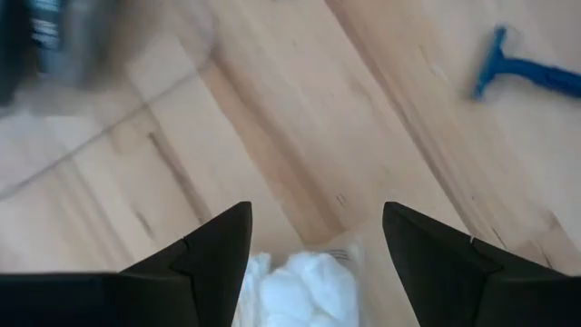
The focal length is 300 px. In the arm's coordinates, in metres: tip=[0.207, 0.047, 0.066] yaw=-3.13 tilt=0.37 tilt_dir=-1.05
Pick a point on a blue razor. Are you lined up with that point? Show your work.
Blue razor: at (554, 78)
Going straight down, the gripper lands at: (332, 193)
Error right in the picture ≈ 0.118 m
Error up in the picture ≈ 0.064 m
Picture right, in the arm's axes = (cos(yaw), sin(yaw)) = (cos(-3.13), sin(-3.13)) = (-1.000, -0.012)
Picture up, in the arm's axes = (-sin(yaw), cos(yaw)) = (0.012, -1.000)
Move = error right · picture right + error up · picture up = 0.118 · (-1.000, -0.012) + 0.064 · (0.012, -1.000) = (-0.117, -0.065) m
Target = tip + move = (0.207, 0.047) + (-0.117, -0.065) = (0.090, -0.018) m
Distance to move = √((-0.117)² + (-0.065)²) = 0.134 m
Lined up (within 0.02 m)? 0.134 ≥ 0.02, so no
